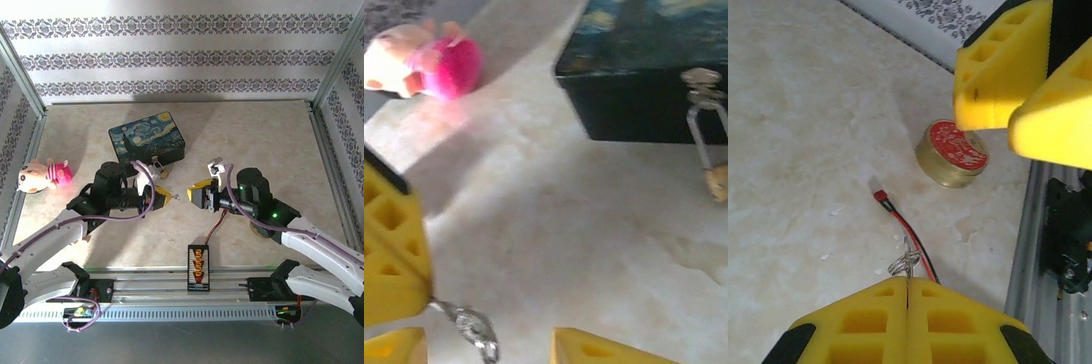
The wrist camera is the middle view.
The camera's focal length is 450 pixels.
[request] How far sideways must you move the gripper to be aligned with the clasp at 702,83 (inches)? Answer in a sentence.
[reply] The arm's lateral step to align the jaws with the clasp at 702,83 is 5.9 in to the right.
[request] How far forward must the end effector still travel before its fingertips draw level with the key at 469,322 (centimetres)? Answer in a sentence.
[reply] The along-axis distance from the fingertips to the key at 469,322 works out to 4.6 cm.
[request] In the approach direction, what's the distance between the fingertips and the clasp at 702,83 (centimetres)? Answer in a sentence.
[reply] The clasp at 702,83 lies ahead of the gripper tips, along the gripper axis, by 23.5 cm.
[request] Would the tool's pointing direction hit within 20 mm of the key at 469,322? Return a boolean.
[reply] False
